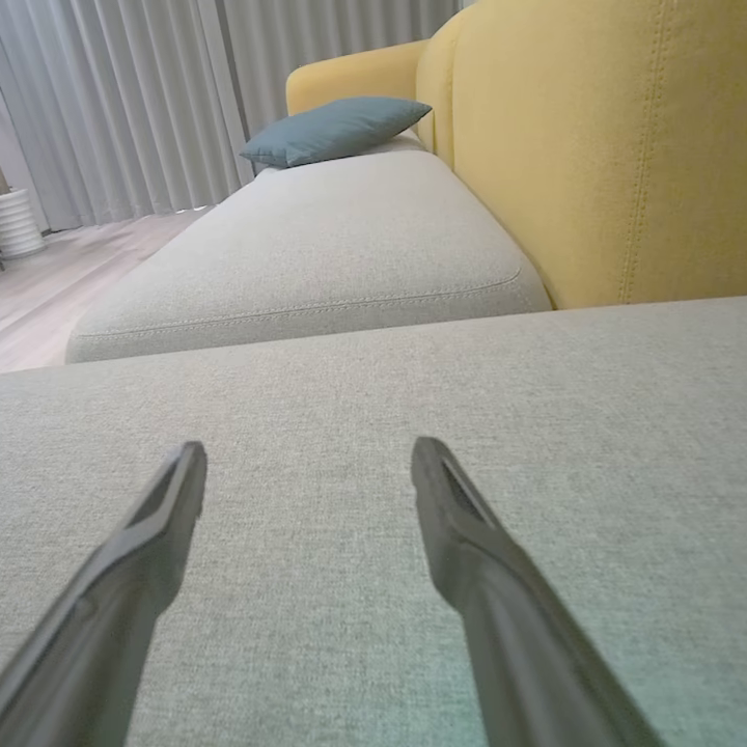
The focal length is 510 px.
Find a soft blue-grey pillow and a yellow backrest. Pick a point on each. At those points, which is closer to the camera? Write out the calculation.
Soft blue-grey pillow: pixel (335, 131), depth ~ 147.4 cm
Yellow backrest: pixel (703, 148), depth ~ 36.3 cm
Compare the depths: 36.3 < 147.4
Closer to the camera: yellow backrest
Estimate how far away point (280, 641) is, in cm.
14.6
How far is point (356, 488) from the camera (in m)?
0.195
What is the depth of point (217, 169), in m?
3.528
